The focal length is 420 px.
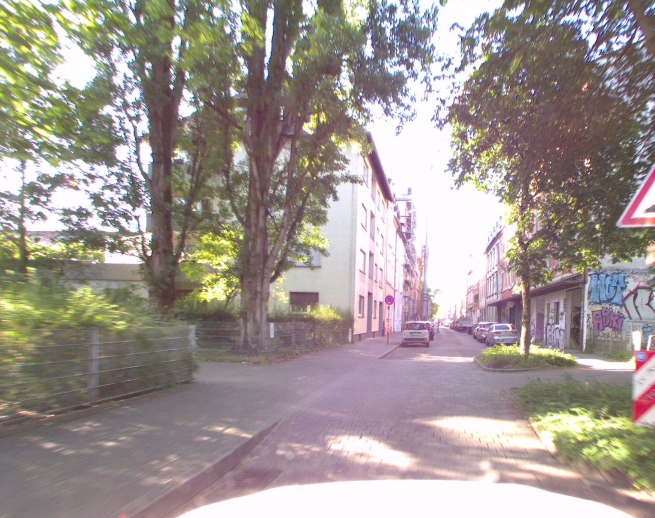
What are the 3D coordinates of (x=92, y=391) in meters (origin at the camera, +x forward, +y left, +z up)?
(6.23, 3.24, -1.87)

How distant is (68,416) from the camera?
18.5 ft

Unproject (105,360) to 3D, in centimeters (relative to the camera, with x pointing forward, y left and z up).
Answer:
(668, 325, -154)

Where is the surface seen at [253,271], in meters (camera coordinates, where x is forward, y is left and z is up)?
(14.17, 2.30, -0.47)

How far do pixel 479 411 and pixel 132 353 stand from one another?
5546 mm

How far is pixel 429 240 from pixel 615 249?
163 ft

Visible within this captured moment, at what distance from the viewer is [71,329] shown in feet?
19.7

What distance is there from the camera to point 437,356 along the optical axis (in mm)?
16626

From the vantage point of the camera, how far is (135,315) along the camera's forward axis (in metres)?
7.47

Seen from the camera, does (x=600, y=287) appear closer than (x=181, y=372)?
No

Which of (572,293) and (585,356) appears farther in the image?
(572,293)

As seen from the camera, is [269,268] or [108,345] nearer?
[108,345]

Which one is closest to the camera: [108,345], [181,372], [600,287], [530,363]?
[108,345]

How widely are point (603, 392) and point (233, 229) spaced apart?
1458cm

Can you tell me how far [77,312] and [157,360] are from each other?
4.46ft

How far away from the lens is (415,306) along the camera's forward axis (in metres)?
57.1

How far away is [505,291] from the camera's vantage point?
42476mm

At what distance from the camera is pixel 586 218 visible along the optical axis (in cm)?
801

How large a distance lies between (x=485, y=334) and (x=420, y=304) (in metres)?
27.9

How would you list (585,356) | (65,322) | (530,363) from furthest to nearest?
(585,356)
(530,363)
(65,322)

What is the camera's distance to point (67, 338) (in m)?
5.96

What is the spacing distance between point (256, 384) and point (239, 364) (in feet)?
11.7

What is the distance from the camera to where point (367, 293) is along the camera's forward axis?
91.5ft
